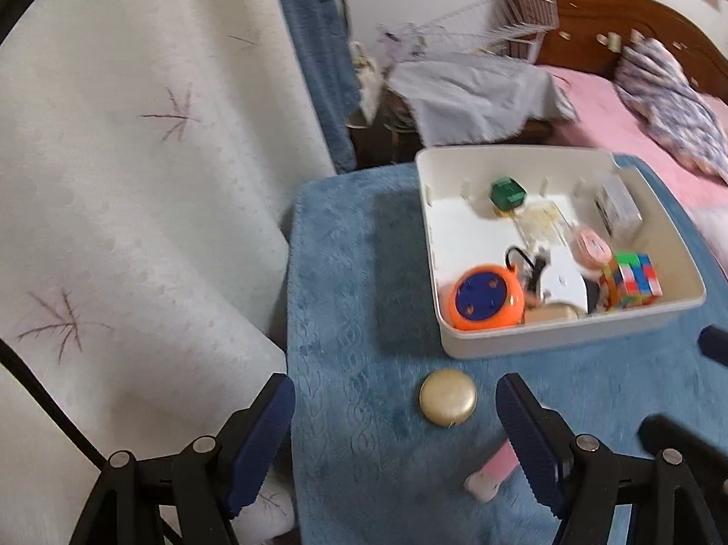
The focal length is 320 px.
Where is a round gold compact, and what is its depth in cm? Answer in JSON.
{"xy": [448, 397], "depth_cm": 28.1}
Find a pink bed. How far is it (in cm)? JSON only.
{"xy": [603, 119], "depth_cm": 72.6}
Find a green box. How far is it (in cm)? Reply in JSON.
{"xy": [507, 193], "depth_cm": 37.4}
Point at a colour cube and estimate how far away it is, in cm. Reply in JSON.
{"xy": [631, 280], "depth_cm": 27.7}
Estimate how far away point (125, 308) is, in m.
0.131
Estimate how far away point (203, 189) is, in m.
0.247
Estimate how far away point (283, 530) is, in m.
0.235
